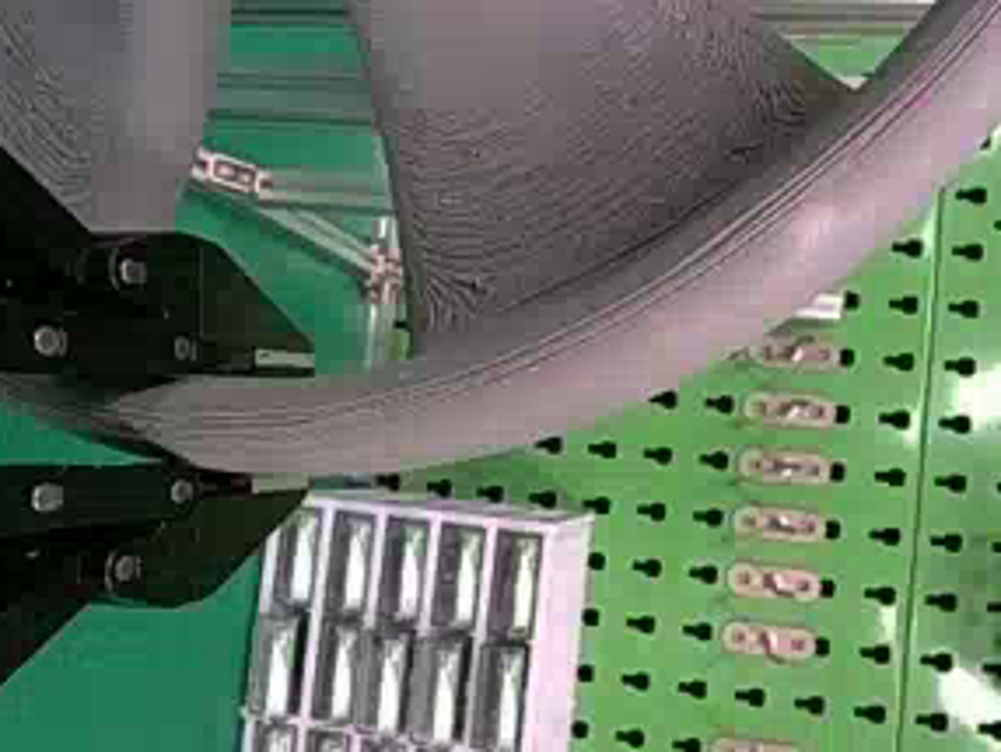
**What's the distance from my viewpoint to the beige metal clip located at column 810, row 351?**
That's 64.6 cm.

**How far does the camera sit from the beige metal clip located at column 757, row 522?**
Estimated at 64.1 cm.

